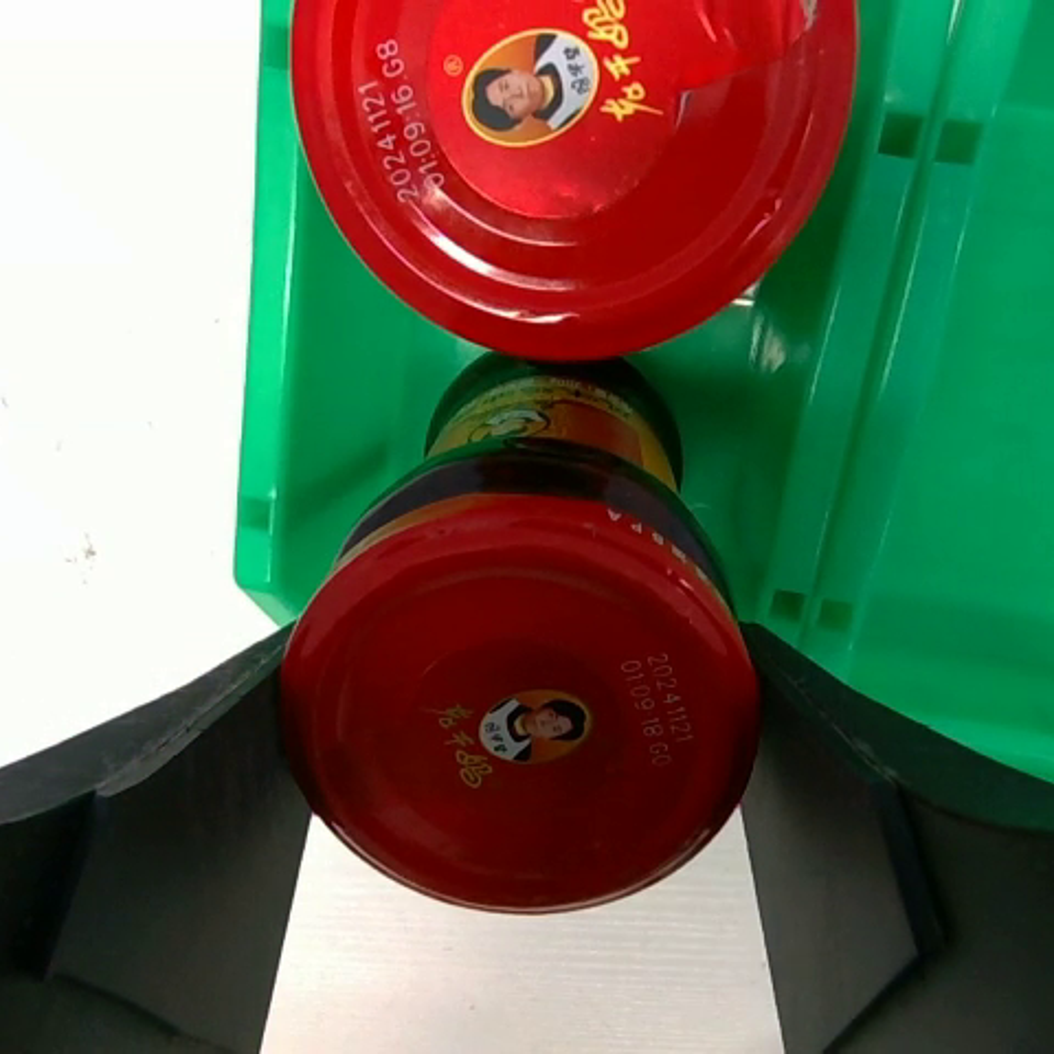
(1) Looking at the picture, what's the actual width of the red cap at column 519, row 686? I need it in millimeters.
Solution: 62 millimeters
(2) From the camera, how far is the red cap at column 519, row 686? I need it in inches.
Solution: 4.3 inches
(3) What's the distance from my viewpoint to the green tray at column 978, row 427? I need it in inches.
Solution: 9.1 inches
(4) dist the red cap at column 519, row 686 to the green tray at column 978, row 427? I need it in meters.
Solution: 0.177 meters
